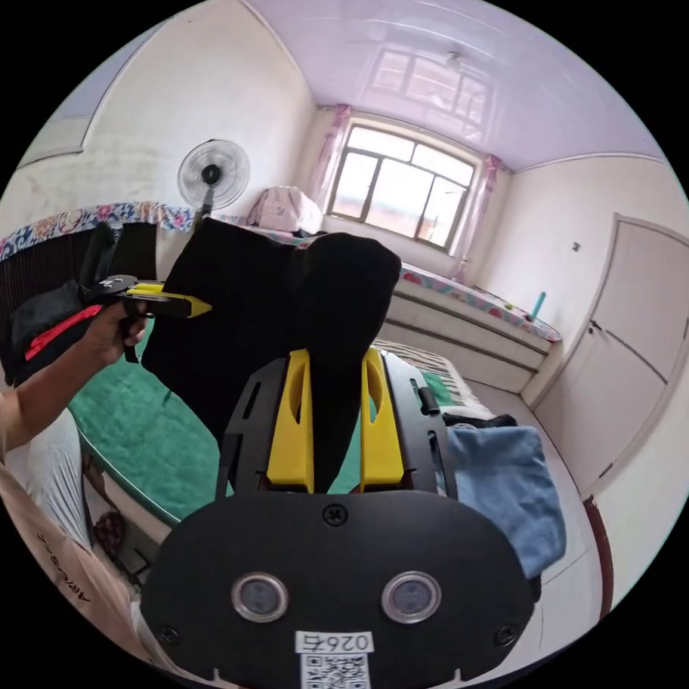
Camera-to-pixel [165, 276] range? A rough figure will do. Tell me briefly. Pixel [165, 276] sits about 1.3m away.
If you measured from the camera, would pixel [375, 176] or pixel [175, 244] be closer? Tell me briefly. That's pixel [175, 244].
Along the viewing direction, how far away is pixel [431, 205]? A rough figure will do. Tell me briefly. Maybe 3.0m.
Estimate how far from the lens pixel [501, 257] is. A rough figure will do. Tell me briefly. Pixel [501, 257] sits about 2.6m away.
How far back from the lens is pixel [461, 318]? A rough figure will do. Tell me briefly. Somewhere near 1.6m.
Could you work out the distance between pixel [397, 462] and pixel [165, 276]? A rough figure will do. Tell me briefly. 2.0m or so.
